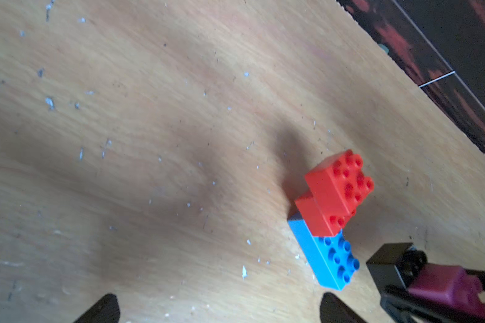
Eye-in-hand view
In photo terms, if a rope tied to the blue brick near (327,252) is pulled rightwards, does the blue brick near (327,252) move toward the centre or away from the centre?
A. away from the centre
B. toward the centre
A.
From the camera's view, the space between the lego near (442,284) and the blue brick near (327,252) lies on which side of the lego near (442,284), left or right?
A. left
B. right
A.
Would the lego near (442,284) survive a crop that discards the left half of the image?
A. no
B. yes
B.
